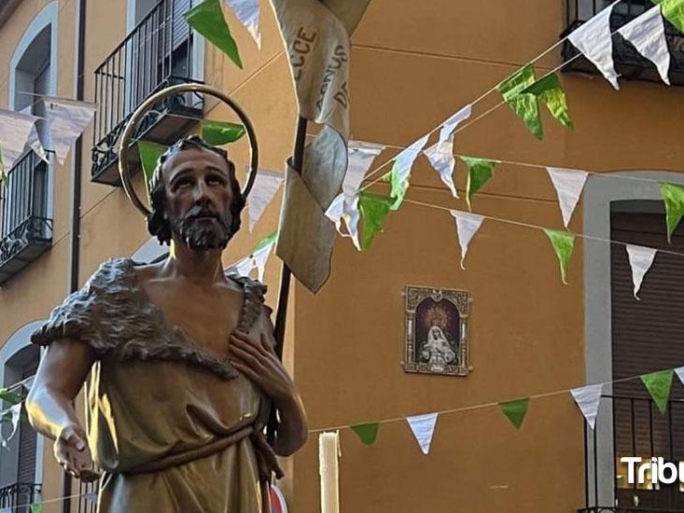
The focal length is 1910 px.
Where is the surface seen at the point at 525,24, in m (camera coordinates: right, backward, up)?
(0.94, -9.72, 1.18)

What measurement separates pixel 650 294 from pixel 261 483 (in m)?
7.17

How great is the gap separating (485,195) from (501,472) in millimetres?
1380

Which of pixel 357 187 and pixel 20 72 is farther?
pixel 20 72

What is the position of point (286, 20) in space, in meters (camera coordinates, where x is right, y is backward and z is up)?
(-0.08, -2.84, 0.35)

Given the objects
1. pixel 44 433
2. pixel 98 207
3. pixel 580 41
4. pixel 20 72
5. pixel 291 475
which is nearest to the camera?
pixel 44 433

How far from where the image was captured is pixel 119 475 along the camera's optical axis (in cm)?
283

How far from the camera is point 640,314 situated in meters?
9.85

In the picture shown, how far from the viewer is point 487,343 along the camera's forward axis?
9358mm

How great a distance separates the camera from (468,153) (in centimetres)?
947

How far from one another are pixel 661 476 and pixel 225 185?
272 inches

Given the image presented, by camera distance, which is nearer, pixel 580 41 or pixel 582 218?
pixel 580 41

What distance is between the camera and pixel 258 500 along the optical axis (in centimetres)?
288

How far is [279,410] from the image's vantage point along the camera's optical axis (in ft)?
9.72

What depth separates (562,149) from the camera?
9666mm

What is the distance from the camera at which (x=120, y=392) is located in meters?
2.83

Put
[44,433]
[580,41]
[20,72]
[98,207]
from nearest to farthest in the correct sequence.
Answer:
[44,433]
[580,41]
[98,207]
[20,72]

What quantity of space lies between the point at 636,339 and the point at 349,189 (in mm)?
2821

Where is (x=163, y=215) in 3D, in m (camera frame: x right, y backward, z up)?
(-0.28, -2.95, 0.06)

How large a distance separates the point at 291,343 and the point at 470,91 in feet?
5.23

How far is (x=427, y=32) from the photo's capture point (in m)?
9.61

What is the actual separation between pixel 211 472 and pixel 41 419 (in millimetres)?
261
